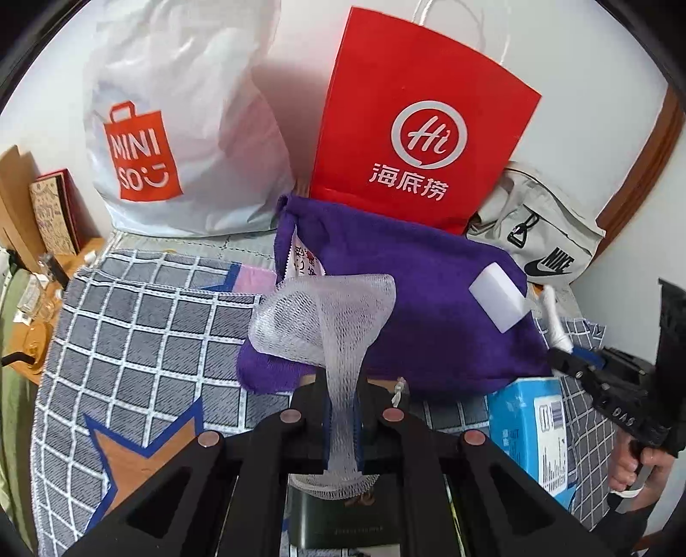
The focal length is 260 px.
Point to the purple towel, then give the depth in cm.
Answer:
(433, 309), 29.7 cm

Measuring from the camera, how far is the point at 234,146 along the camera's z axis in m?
0.179

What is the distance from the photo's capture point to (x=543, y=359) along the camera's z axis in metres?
0.258

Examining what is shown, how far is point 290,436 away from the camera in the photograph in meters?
0.070

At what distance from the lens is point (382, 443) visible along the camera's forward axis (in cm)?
7.0

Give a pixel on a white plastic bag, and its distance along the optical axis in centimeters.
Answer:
(180,129), 14.1 centimeters

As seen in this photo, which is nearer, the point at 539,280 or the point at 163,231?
the point at 163,231

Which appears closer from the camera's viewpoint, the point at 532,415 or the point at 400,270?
the point at 532,415

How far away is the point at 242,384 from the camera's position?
19.7 cm

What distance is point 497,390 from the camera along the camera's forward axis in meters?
0.230

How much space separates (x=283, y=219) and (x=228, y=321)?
4.85 inches

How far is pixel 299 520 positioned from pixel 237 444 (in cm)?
9.9

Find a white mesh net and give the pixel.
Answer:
(330, 326)

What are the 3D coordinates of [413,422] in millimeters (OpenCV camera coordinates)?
(23, 38, 72)

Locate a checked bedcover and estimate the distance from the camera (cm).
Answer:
[142, 326], 20.5 cm

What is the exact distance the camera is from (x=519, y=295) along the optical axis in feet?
0.922

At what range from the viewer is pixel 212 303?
0.238 m

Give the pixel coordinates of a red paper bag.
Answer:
(412, 124)

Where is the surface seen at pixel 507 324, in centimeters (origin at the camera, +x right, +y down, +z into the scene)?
(21.8, 3.5, 29.1)

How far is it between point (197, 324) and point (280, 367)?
101 mm

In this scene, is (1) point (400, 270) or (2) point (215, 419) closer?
(2) point (215, 419)

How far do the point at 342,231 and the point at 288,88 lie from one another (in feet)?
0.718
